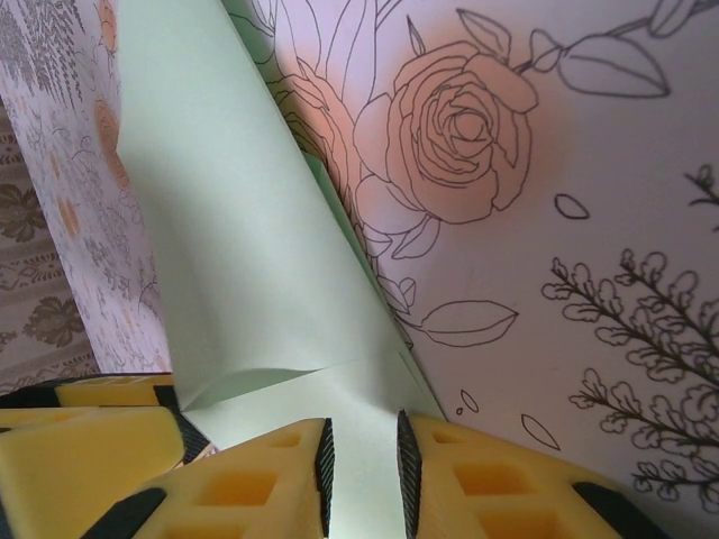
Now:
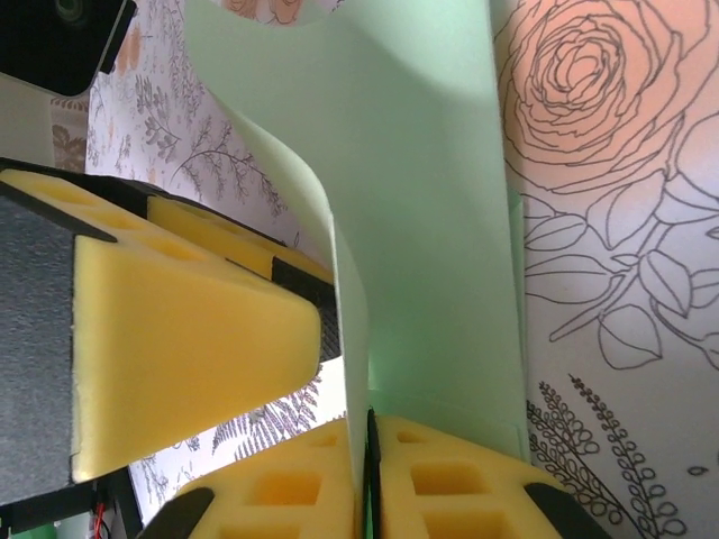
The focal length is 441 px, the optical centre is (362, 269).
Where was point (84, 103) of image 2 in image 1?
[61, 269]
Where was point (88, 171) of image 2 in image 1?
[85, 325]
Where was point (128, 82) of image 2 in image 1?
[80, 244]
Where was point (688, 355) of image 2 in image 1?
[421, 338]
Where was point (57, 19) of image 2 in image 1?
out of view
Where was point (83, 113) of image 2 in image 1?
[63, 277]
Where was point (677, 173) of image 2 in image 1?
[363, 223]
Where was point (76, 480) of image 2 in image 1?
out of view
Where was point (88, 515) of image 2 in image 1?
out of view
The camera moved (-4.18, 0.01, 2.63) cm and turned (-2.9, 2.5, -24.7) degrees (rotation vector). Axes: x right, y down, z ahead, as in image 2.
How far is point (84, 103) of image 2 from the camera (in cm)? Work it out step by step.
Same point in image 1: (61, 269)
Lens distortion: small
Without the rotation = (61, 269) rotated by (2.9, -2.5, 24.7) degrees = (63, 112)
Parallax in x = 63 − 84 = -21 px
Pixels from centre = 63 − 362 = -299 px
Depth = (focal length × move right − pixels from centre × move ahead) ÷ parallax = (441 × (-4.18) − (-299) × 2.63) ÷ (-21) = (-1843.38 − (-786.37)) ÷ (-21) = -1057.01 ÷ (-21) = 50.3 cm
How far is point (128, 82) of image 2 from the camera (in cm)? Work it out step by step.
Same point in image 1: (80, 244)
Lens distortion: small
Without the rotation = (80, 244) rotated by (2.9, -2.5, 24.7) degrees = (92, 97)
Parallax in x = 92 − 128 = -36 px
Pixels from centre = 92 − 362 = -270 px
Depth = (focal length × move right − pixels from centre × move ahead) ÷ parallax = (441 × (-4.18) − (-270) × 2.63) ÷ (-36) = (-1843.38 − (-710.1)) ÷ (-36) = -1133.28 ÷ (-36) = 31.5 cm
